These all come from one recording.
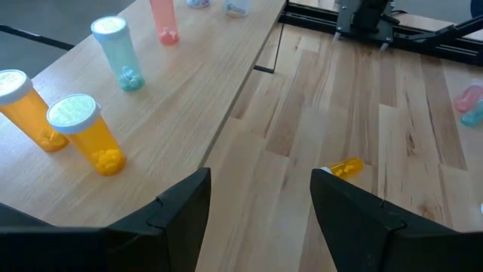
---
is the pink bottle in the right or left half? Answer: left
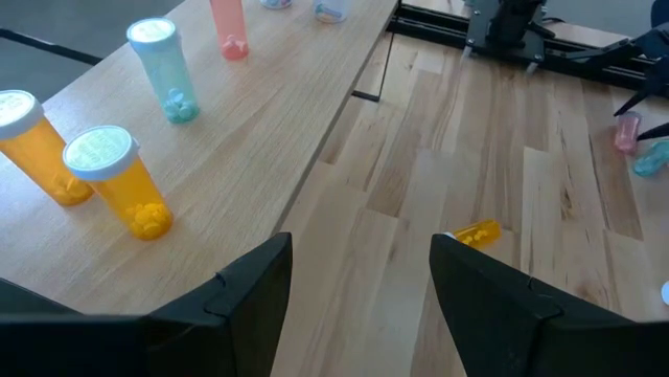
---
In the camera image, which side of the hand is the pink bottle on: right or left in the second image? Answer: left
